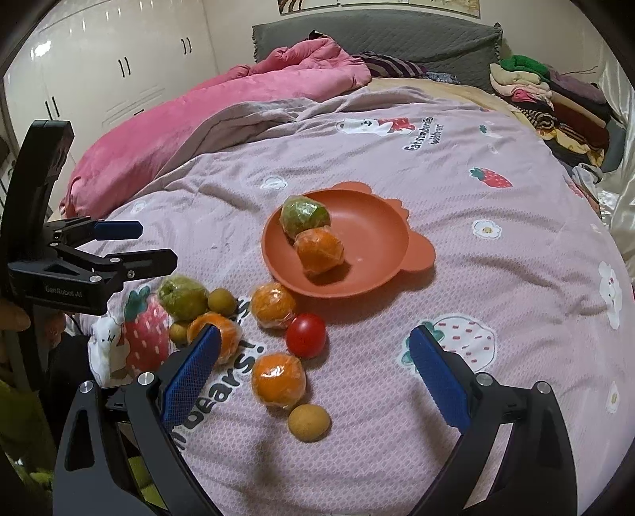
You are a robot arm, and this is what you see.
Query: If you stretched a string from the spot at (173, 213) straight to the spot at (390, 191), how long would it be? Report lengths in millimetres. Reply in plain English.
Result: The distance of the spot at (173, 213) from the spot at (390, 191) is about 307 millimetres.
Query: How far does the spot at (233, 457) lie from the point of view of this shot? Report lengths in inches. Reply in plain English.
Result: The estimated depth of the spot at (233, 457) from the camera is 4.7 inches.
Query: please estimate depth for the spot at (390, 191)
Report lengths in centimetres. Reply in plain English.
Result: From the lens, the spot at (390, 191) is about 27.6 centimetres away.
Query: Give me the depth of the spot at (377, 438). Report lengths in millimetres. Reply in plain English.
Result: The camera is separated from the spot at (377, 438) by 119 millimetres.
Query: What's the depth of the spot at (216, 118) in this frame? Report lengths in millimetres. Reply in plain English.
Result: Along the camera's viewing axis, the spot at (216, 118) is 382 millimetres out.
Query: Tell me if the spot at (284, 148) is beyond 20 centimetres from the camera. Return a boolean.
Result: true
